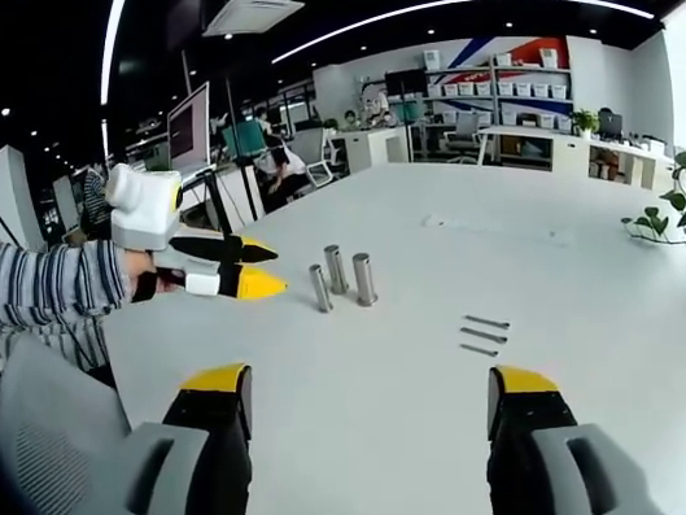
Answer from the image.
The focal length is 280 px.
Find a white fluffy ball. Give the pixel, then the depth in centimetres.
White fluffy ball not visible.

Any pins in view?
Yes.

